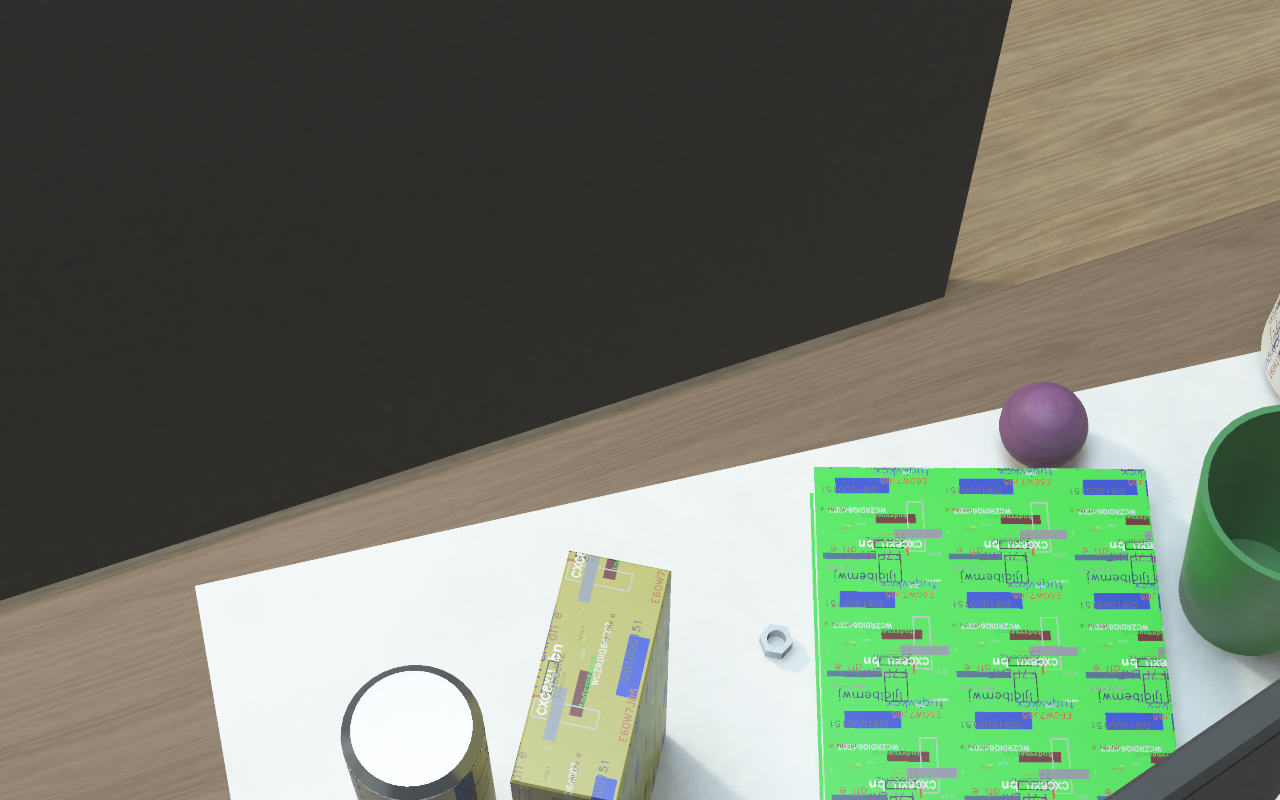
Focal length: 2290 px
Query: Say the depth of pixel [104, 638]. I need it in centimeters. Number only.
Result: 101
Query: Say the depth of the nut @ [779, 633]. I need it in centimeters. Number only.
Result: 100
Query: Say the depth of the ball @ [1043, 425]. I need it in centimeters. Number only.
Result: 101
